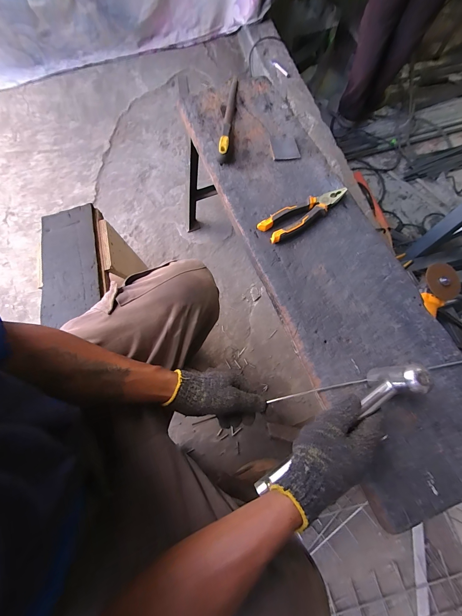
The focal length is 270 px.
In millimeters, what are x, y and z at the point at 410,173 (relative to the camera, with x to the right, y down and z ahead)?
(975, -729, 1449)

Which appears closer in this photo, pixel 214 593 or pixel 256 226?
pixel 214 593

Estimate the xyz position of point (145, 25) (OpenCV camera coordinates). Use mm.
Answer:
(-415, -1376, 1302)

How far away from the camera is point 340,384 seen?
1.389 feet

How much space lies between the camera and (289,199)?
554 mm

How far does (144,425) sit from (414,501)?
391 millimetres

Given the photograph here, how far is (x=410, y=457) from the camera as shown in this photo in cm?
39.3

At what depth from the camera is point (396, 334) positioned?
45.5cm

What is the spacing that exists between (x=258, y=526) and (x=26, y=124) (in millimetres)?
1738

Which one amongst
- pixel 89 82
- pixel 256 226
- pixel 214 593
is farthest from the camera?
pixel 89 82

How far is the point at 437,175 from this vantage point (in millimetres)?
1433

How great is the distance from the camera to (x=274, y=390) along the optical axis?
2.630ft

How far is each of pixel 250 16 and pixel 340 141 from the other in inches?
28.71

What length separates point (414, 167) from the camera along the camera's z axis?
1461 mm

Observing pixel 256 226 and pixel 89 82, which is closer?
pixel 256 226

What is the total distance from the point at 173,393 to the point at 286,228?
1.145 ft

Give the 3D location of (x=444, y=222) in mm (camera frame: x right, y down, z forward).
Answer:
(728, -290, 911)

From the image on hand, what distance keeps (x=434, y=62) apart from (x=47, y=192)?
8.310 feet

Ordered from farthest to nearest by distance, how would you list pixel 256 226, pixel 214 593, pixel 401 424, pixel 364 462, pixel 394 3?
pixel 394 3 → pixel 256 226 → pixel 401 424 → pixel 364 462 → pixel 214 593

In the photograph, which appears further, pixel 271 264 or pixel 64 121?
pixel 64 121

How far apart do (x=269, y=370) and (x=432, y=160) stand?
5.126 ft

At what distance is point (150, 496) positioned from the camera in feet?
1.108

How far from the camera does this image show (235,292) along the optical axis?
0.926 metres
